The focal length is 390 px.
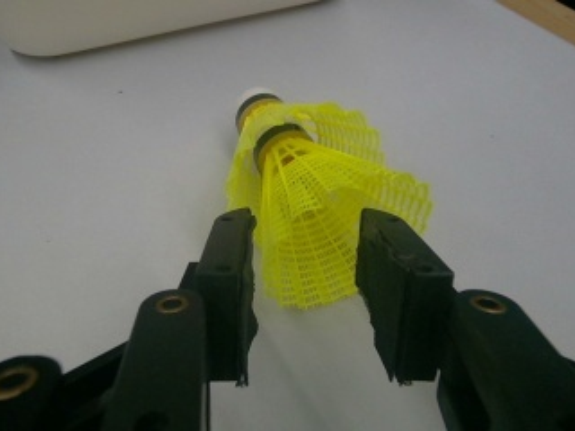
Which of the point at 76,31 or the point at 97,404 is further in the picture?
the point at 76,31

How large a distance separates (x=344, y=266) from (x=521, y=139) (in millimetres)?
140

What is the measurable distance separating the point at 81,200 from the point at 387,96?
0.579ft

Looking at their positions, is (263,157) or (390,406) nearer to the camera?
(390,406)

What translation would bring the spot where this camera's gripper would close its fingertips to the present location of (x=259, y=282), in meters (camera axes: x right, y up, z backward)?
(-0.016, -0.021, -0.044)

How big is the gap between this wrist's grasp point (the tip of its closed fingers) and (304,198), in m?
0.017

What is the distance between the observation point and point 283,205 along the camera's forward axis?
0.131 meters

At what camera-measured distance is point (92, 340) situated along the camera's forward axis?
0.138 m

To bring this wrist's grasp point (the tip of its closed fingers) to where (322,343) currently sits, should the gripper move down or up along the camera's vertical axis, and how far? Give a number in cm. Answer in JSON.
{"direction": "down", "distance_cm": 4.1}

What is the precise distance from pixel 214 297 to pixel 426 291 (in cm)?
4.0

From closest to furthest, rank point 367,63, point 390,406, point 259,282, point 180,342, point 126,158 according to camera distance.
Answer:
point 180,342 < point 390,406 < point 259,282 < point 126,158 < point 367,63

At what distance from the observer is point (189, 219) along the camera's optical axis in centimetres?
17.2

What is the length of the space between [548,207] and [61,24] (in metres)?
0.273

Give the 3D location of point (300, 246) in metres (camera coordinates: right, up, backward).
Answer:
(0.005, -0.013, -0.163)

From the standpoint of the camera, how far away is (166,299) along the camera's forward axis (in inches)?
2.78

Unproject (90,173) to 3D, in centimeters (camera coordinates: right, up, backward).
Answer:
(-9.4, 2.0, -18.2)

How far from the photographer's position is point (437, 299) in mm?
75

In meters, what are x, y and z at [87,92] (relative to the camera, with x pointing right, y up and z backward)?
(-0.113, 0.069, -0.215)

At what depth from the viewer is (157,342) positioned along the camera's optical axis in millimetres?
60

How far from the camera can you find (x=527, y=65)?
26.7 cm

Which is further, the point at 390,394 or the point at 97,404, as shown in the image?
the point at 390,394

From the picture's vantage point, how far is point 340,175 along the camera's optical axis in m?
0.127

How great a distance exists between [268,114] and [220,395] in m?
0.112

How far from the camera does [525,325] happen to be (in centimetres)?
6.5

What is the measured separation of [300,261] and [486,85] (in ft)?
0.590

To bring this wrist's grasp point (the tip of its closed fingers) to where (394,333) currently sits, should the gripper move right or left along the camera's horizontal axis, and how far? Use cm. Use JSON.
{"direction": "right", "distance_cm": 1.7}

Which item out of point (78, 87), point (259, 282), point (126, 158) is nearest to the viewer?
point (259, 282)
